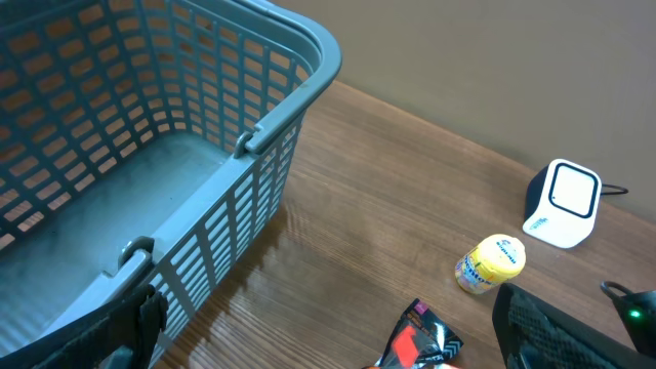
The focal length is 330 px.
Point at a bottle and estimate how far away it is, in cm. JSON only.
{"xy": [491, 262], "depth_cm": 43.0}
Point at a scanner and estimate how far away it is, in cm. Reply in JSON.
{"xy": [563, 201], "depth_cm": 53.8}
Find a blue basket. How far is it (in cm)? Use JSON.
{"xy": [309, 62], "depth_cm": 33.7}
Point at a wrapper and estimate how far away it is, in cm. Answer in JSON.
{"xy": [415, 341], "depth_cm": 41.5}
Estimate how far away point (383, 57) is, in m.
0.673
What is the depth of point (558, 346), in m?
0.069
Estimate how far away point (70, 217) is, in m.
0.432
